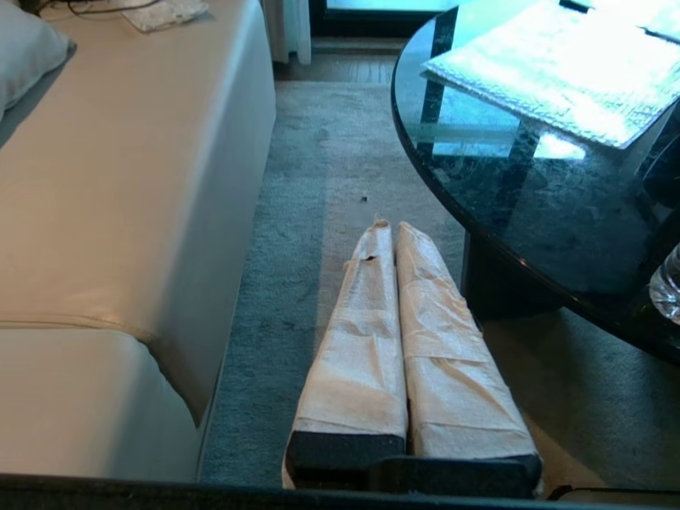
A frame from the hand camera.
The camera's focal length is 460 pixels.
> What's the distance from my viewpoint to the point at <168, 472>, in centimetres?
About 47.3 cm from the camera.
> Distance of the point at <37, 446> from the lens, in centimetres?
35.0 cm.
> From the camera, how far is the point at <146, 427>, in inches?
Roughly 16.5 in.
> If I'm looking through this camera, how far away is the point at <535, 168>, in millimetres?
About 546 mm from the camera.
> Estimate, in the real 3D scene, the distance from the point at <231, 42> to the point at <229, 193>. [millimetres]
282 mm or so.
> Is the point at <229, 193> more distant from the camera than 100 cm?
No
